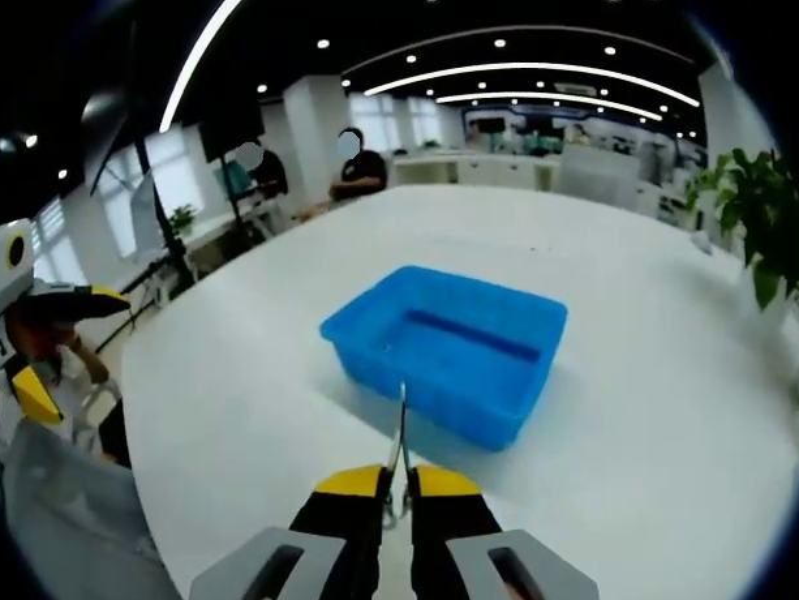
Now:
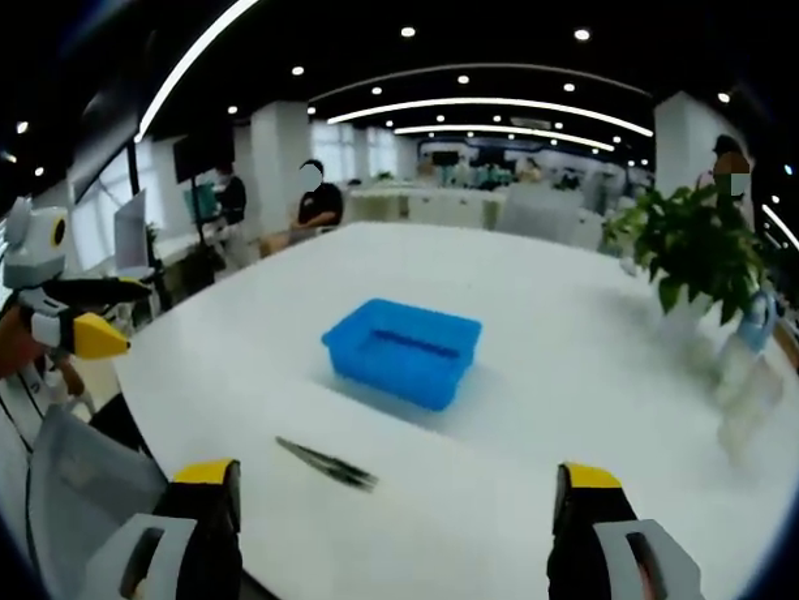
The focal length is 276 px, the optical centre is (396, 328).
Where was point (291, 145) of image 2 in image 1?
[329, 118]
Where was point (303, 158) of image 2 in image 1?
[341, 128]
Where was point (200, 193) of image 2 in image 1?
[231, 171]
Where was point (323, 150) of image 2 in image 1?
[364, 122]
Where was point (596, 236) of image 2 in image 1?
[654, 210]
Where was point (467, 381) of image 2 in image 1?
[540, 394]
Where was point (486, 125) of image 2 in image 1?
[530, 92]
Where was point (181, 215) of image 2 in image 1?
[215, 194]
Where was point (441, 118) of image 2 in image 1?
[482, 85]
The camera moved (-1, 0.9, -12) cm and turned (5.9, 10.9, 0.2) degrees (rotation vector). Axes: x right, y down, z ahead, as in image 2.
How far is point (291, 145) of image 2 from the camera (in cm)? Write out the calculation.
In image 1: (329, 118)
Lens distortion: too large to triangulate
Depth by eye ≈ 274.5 cm
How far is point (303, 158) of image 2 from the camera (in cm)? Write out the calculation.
In image 1: (341, 128)
Lens distortion: too large to triangulate
Depth by eye ≈ 300.1 cm
